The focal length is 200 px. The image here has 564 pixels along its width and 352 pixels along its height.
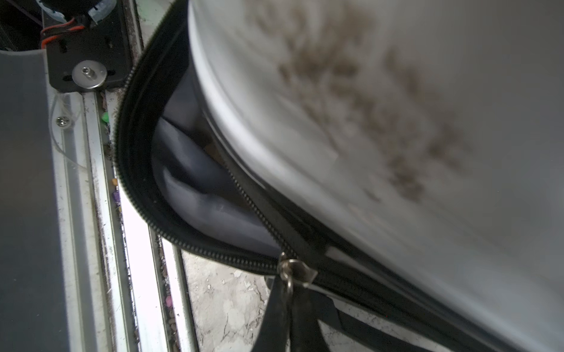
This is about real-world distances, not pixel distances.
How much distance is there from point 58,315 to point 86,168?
11.6cm

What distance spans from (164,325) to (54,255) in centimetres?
10.9

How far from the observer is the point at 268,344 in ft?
0.20

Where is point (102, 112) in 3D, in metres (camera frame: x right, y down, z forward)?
(-0.183, -0.060, 0.204)

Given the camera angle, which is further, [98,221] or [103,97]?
[103,97]

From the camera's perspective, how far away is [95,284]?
6.85 inches

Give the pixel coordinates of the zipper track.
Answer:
(140, 214)

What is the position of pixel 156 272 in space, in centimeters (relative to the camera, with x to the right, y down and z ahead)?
(-11.5, 8.2, 18.4)

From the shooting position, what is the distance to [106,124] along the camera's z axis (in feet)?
0.67

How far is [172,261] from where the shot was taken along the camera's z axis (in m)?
0.19

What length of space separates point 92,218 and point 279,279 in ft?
0.65

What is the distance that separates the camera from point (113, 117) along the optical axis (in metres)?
0.21

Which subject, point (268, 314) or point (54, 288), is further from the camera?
point (54, 288)

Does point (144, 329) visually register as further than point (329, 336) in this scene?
No

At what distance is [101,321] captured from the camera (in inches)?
6.68

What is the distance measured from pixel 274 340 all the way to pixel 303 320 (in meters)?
0.01

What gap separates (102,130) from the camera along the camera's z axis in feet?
0.66

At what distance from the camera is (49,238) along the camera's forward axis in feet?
0.57
